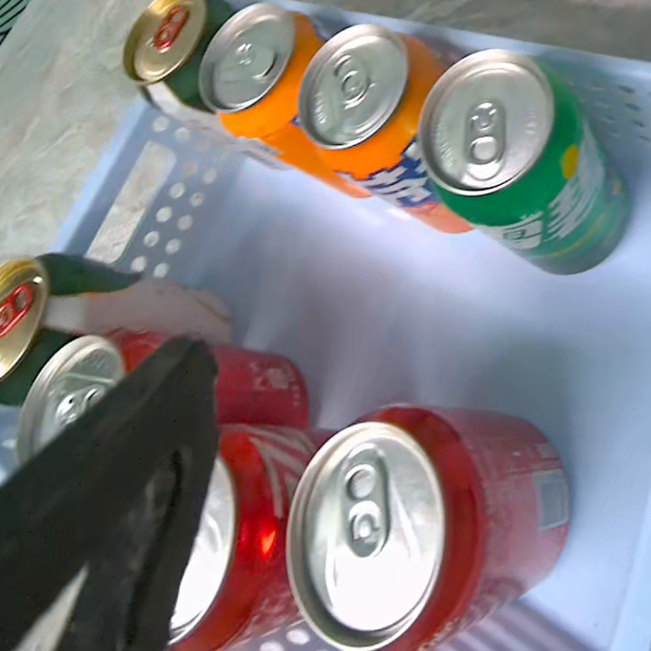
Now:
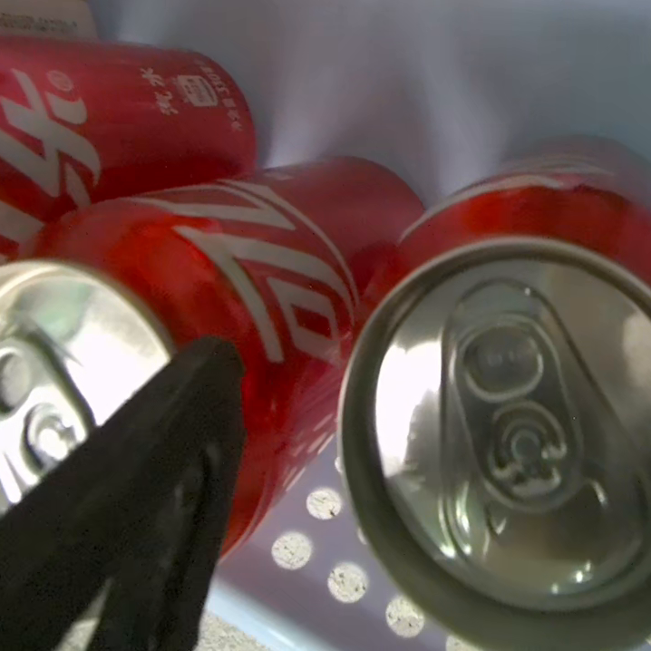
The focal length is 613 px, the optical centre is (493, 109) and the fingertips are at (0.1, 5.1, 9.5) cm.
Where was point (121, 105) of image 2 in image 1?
[236, 382]
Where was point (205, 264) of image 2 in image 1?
[259, 461]
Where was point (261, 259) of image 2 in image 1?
[283, 462]
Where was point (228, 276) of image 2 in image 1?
[268, 470]
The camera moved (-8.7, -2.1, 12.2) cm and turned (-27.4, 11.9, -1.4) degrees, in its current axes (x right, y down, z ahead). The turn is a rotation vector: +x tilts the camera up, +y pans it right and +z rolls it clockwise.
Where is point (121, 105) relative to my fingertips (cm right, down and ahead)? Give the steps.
Match in image 1: (236, 382)
Lens distortion: small, but non-square pixels can throw off triangulation
Depth ≈ 16.4 cm
Right of the camera = (x - centre x) · depth / focal length = (121 - 493) · 16.4 / 613 = -10.0 cm
Down from the camera = (y - centre y) · depth / focal length = (105 - 109) · 16.4 / 613 = -0.1 cm
Offset = (right, down, depth) - fingertips = (-10.0, -0.1, 16.4) - (0.1, 5.1, 9.5) = (-10.1, -5.2, 6.9) cm
Would the fingertips close on that exact spot? no
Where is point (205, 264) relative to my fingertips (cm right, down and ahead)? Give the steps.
Match in image 1: (259, 461)
Lens distortion: small, but non-square pixels can throw off triangulation
Depth ≈ 11.6 cm
Right of the camera ≈ -5.5 cm
Down from the camera ≈ 2.7 cm
Offset = (right, down, depth) - fingertips = (-5.5, 2.7, 11.6) - (0.1, 5.1, 9.5) = (-5.6, -2.4, 2.1) cm
Would the fingertips close on that exact spot? no
